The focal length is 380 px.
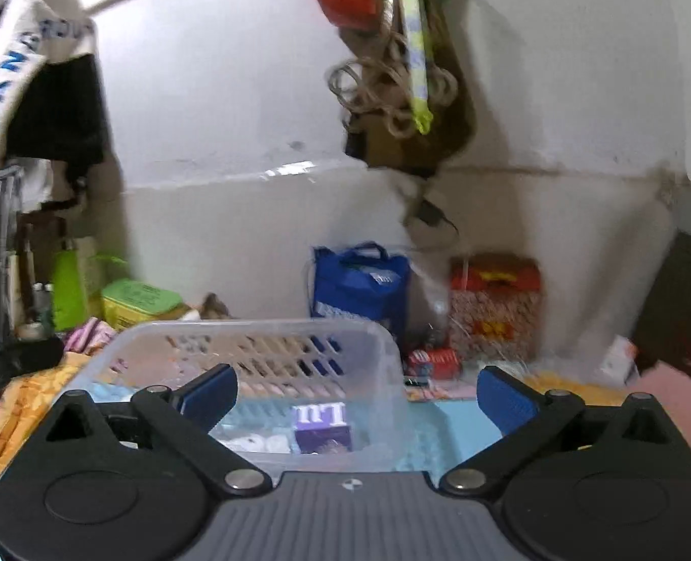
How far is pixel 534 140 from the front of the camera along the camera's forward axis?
0.862 m

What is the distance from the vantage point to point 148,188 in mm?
1059

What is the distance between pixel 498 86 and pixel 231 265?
911 millimetres

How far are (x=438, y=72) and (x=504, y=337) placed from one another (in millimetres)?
739

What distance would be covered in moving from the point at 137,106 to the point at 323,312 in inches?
34.37

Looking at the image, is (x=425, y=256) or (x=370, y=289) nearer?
(x=370, y=289)

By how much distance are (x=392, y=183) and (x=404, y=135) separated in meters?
0.302

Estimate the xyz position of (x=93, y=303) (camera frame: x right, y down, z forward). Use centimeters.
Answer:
(-82.6, 7.5, 103.5)

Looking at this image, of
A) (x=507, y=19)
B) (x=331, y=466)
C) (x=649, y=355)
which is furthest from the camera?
(x=649, y=355)

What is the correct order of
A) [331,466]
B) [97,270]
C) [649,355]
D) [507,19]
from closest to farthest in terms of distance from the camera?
[331,466]
[507,19]
[649,355]
[97,270]

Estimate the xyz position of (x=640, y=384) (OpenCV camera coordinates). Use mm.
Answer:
(643, 231, 617)

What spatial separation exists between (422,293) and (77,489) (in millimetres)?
1041

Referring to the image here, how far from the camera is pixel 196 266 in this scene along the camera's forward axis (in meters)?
1.123

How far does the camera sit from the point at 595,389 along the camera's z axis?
698mm

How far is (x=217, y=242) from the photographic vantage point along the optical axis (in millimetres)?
1085

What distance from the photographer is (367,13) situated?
2.208 feet

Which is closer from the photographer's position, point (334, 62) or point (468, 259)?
point (334, 62)

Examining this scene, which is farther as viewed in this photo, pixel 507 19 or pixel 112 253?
pixel 112 253

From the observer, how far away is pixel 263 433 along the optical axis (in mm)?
386

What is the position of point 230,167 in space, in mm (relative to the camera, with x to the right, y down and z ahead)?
(-330, -321, 1006)

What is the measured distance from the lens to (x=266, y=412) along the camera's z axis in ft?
1.282

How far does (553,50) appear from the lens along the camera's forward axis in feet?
2.502

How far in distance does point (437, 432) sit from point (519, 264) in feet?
2.425
